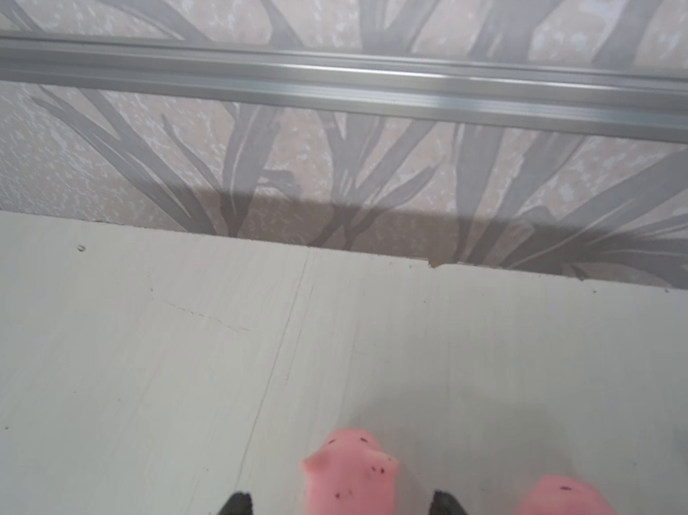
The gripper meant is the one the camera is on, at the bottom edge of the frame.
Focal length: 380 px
What's the depth of the pink pig @ (352, 469) in this frame (centimetres)? Roughly is fine. Number only.
13
